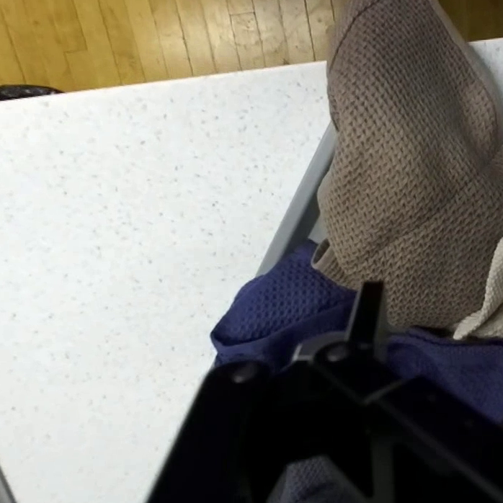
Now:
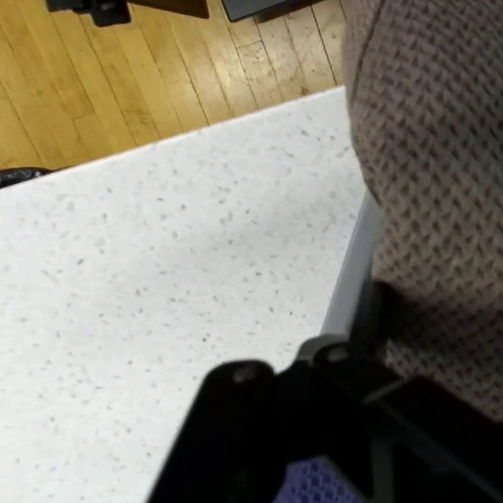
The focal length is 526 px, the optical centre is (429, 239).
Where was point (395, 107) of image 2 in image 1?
[352, 76]
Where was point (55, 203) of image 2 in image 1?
[135, 103]
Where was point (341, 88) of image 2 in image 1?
[324, 62]
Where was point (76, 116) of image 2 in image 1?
[68, 50]
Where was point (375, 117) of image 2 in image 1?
[342, 79]
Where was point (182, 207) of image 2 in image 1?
[216, 117]
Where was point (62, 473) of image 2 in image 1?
[97, 287]
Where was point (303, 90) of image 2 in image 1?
[285, 62]
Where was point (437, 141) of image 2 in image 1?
[367, 94]
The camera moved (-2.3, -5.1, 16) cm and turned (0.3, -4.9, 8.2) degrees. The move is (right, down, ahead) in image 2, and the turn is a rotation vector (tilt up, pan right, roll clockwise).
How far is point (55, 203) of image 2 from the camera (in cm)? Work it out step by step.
Match in image 1: (135, 103)
Lens distortion: small
With the camera's turn undone = (135, 103) rotated by (-0.3, 4.9, -8.2) degrees = (176, 150)
Disparity in x = 176 - 55 = 121 px
Pixels from centre = 176 - 429 = -253 px
Depth = (focal length * move right - pixels from centre * move ahead) / disparity = (526 * (-2.3) - (-253) * 16) / 121 = (-1209.8 - (-4048)) / 121 = 2838.2 / 121 = 23.5 cm
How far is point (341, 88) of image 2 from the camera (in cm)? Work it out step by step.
Match in image 1: (324, 62)
Lens distortion: small
With the camera's turn undone = (324, 62) rotated by (-0.3, 4.9, -8.2) degrees = (347, 81)
Disparity in y = 81 - 88 = -7 px, too small to triangulate
Depth by eye ≈ 20.6 cm
